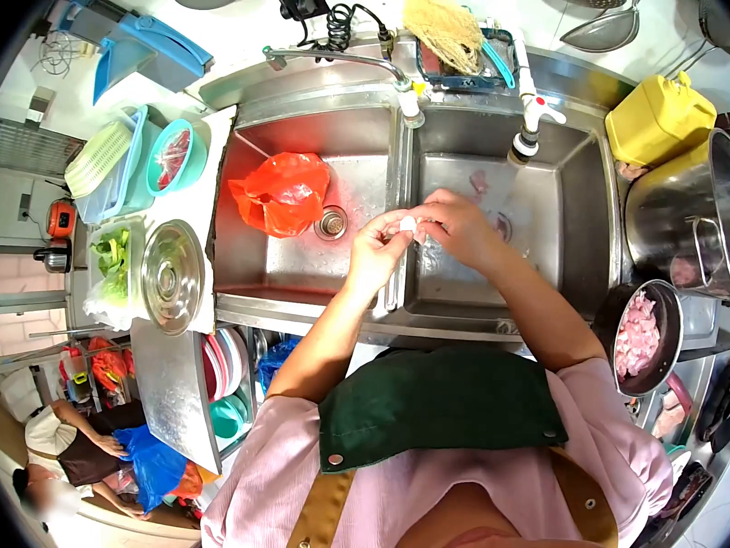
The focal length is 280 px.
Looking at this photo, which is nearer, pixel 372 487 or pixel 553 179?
pixel 372 487

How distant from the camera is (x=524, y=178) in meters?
0.703

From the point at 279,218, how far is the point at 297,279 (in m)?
0.331

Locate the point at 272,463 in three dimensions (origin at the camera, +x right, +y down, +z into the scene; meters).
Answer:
(-0.083, 0.164, 0.194)

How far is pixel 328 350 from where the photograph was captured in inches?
14.40

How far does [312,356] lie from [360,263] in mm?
140

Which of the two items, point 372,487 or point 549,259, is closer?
point 372,487

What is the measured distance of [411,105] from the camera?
16.64 inches

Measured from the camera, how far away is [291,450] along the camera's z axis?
0.212 meters

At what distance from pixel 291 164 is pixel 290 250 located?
27.8 cm

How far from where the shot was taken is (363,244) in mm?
356

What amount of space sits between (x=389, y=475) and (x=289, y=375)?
0.215m

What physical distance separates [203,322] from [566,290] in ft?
3.185

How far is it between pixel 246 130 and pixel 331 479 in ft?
2.685

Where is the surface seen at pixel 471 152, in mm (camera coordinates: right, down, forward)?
(317, -369, 749)

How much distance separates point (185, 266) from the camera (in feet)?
2.075

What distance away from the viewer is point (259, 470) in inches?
7.23

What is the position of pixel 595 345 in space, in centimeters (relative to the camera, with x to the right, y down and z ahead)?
(29.1, 9.0, 25.8)

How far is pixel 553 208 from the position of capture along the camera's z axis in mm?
680

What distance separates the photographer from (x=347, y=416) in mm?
253
